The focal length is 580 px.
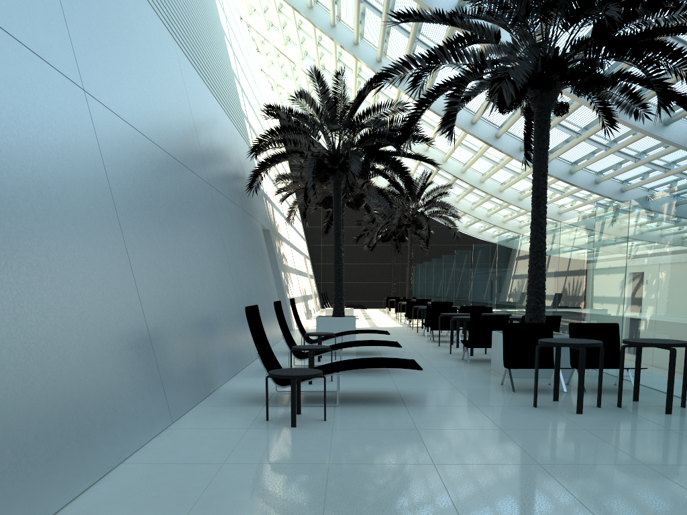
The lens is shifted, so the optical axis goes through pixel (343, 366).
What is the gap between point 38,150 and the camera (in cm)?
435

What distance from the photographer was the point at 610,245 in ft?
28.6

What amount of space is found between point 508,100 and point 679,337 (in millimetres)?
3694

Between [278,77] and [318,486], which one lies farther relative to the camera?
[278,77]

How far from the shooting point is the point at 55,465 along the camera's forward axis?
366cm

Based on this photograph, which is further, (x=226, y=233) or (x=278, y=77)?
(x=278, y=77)

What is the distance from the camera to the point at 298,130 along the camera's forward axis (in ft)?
47.3

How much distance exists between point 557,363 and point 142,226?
5.03 metres

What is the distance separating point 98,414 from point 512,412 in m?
4.24

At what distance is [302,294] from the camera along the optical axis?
25911 millimetres

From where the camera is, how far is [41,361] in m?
3.76

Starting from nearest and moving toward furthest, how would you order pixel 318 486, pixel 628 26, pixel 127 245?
pixel 318 486
pixel 127 245
pixel 628 26

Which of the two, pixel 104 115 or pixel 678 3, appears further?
pixel 678 3

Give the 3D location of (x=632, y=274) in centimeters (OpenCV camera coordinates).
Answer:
(423, -134, 857)

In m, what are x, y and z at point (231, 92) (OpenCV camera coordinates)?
(-3.17, -7.73, 16.49)

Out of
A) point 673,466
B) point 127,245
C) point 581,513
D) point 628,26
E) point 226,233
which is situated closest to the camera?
point 581,513

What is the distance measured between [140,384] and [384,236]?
31.6m

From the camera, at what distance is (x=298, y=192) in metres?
38.7

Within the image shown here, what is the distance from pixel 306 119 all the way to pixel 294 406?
1119 centimetres

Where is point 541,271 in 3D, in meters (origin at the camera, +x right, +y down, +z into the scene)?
(3.13, -1.50, 9.24)

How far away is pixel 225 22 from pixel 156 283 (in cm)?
1627

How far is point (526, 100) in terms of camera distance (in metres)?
9.70

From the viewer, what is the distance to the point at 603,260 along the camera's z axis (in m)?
8.74
